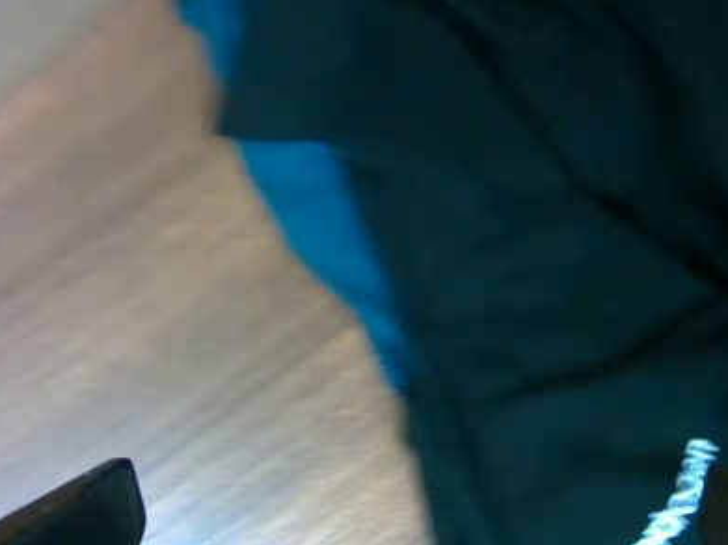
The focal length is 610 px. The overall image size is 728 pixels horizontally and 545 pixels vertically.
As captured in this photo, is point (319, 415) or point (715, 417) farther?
point (319, 415)

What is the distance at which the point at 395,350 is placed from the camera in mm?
254

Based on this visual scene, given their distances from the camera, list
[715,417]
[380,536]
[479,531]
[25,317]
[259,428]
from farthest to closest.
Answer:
[25,317], [259,428], [380,536], [479,531], [715,417]

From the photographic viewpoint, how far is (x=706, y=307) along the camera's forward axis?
0.660 feet

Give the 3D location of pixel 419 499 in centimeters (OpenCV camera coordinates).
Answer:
(2.4, 9.4, 25.0)

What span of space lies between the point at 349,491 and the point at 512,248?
4.92 inches

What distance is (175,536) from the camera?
27.8 centimetres

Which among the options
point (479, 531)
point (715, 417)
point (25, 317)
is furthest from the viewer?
point (25, 317)

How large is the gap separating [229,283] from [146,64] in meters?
0.140

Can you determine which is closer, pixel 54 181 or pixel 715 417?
pixel 715 417

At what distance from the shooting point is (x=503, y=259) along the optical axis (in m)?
0.228

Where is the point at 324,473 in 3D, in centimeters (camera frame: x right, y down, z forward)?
(-1.6, 8.7, 26.4)

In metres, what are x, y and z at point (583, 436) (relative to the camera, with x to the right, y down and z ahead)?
(0.075, 0.056, 0.200)

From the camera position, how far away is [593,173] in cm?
22.6

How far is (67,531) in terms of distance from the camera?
0.079 meters

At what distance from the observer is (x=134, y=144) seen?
1.100 feet

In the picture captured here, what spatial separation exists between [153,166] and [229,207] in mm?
52

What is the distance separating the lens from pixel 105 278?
1.053 ft

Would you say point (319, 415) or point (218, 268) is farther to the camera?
point (218, 268)

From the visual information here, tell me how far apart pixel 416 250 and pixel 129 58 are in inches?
8.40

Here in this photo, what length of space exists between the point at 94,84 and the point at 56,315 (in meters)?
0.130

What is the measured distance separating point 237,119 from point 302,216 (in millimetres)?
63

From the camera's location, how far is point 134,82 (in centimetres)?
34.5
